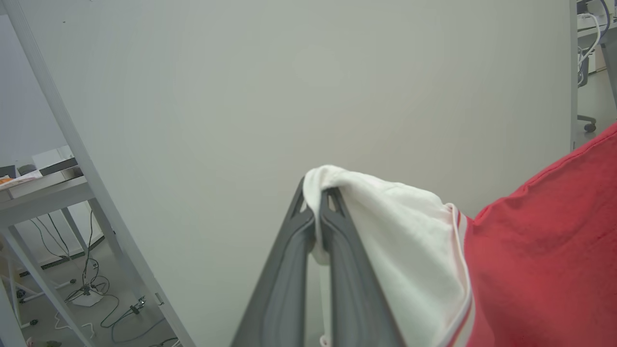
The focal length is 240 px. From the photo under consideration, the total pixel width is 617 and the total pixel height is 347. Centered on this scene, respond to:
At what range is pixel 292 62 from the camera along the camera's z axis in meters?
0.404

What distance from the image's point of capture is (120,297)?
4.275ft

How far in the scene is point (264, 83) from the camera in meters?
0.402

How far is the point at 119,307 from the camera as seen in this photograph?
125.1cm

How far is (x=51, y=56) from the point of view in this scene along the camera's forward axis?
323mm
